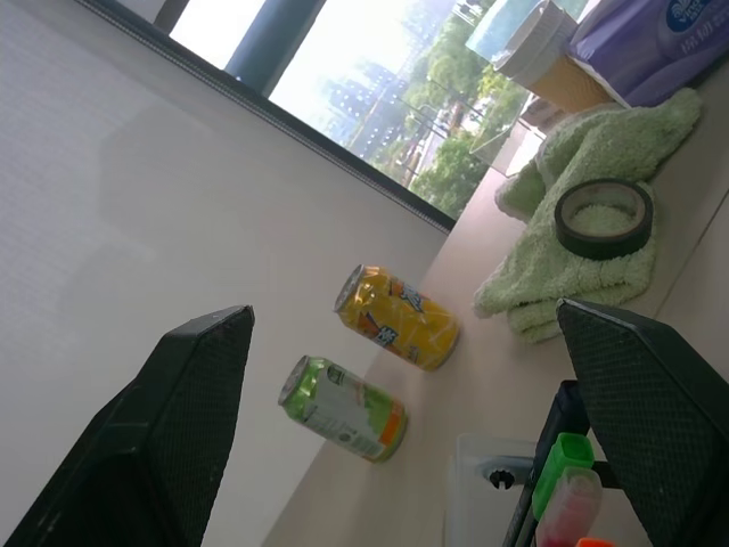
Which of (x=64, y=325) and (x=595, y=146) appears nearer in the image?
(x=595, y=146)

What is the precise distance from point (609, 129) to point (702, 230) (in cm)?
8.5

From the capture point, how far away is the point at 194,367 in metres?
0.071

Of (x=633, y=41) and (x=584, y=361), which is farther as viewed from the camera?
(x=633, y=41)

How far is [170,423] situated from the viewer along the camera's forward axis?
63 mm

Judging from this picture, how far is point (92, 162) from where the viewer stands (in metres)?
0.604

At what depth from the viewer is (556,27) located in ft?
1.185

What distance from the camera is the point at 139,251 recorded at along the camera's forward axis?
0.607m

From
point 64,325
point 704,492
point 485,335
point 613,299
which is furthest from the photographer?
point 64,325

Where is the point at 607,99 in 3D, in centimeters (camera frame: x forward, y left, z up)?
(38.1, -20.7, 15.5)

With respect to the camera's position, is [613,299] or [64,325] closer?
[613,299]

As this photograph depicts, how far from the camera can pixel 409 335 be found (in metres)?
0.381

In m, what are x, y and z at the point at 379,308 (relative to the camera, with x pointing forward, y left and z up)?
(0.377, -0.012, -0.024)

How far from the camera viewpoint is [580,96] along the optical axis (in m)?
0.387

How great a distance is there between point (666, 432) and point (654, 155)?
25.2cm

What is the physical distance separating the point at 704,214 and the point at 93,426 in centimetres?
26.9

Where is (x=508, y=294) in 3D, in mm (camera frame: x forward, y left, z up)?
(286, -91, -9)

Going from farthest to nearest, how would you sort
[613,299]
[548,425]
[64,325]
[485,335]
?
1. [64,325]
2. [485,335]
3. [613,299]
4. [548,425]

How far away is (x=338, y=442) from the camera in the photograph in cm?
37.7

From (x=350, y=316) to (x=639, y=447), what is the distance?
1.041ft

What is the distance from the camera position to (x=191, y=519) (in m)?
0.068

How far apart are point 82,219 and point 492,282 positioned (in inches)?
21.61

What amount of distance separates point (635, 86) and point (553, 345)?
18.3 cm
